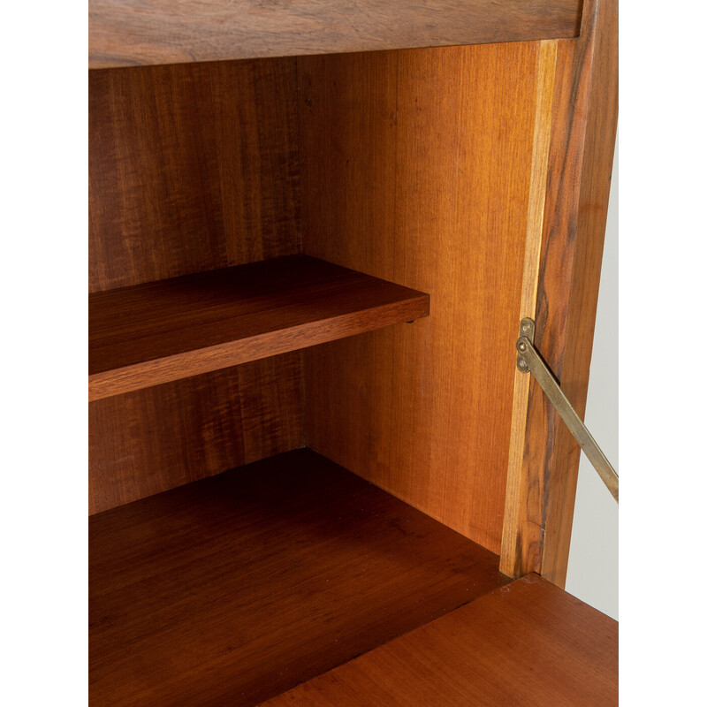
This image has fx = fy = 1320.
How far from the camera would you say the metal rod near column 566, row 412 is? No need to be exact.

0.91 metres.

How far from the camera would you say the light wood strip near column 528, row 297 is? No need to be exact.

0.91 metres.

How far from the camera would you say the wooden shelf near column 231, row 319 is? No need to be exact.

0.95 metres.

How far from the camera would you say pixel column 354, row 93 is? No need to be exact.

1.02 metres.

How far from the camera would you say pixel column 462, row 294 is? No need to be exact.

0.98 metres.

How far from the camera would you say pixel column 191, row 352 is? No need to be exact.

0.89 metres.

